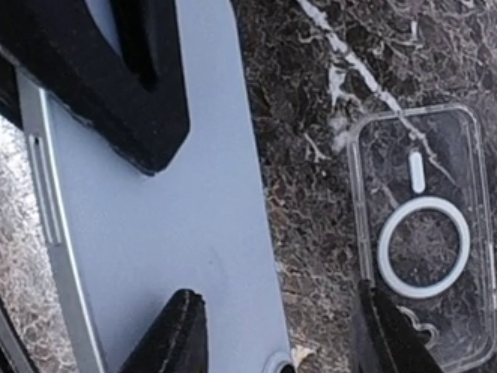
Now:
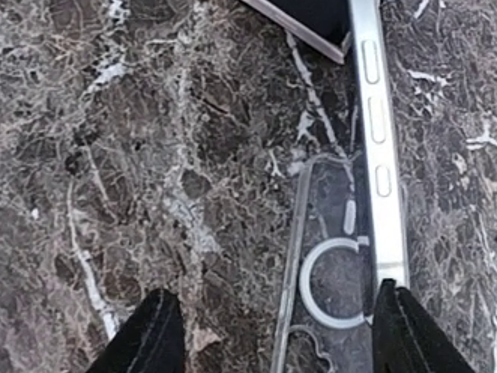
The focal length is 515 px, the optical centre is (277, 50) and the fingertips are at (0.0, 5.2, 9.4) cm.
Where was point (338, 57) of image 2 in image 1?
out of view
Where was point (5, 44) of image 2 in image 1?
out of view
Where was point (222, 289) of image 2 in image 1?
[300, 304]
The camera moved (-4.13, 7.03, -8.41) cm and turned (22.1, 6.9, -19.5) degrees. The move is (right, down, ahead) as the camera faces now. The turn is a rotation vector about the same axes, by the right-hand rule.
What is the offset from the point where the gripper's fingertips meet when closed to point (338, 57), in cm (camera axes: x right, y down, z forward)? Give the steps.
In image 1: out of view, so can't triangulate
Depth by eye ≈ 34.6 cm
Right of the camera = (x - centre x) × depth / focal length = (338 - 277) × 34.6 / 515 = 4.1 cm
Down from the camera = (y - centre y) × depth / focal length = (57 - 50) × 34.6 / 515 = 0.5 cm
Offset = (right, down, depth) - fingertips = (4.1, 0.5, 34.6) - (0.0, 5.2, 9.4) = (4.1, -4.7, 25.2) cm
Is that point where the fingertips would close? no
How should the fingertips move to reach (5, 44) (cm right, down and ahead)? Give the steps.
In image 1: out of view, so can't triangulate
Depth by eye ≈ 26.2 cm
Right of the camera ≈ -15.3 cm
Down from the camera ≈ -0.4 cm
Offset = (right, down, depth) - fingertips = (-15.3, -0.4, 26.2) - (0.0, 5.2, 9.4) = (-15.3, -5.6, 16.8) cm
Is that point where the fingertips would close? no
